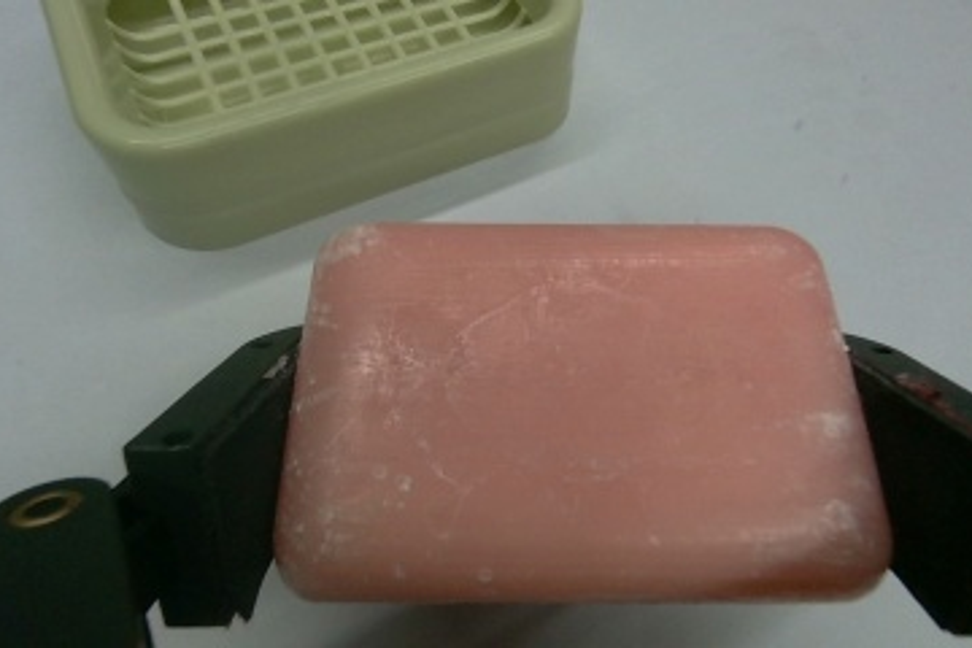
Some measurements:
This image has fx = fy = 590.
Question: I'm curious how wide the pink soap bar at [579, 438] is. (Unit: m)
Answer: It measures about 0.048 meters.

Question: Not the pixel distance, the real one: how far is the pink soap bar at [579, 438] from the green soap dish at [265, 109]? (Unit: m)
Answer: 0.100 meters

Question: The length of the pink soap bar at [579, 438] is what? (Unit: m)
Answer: Roughly 0.072 meters at its longest.

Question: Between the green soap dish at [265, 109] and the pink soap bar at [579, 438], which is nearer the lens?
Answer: That would be the pink soap bar.

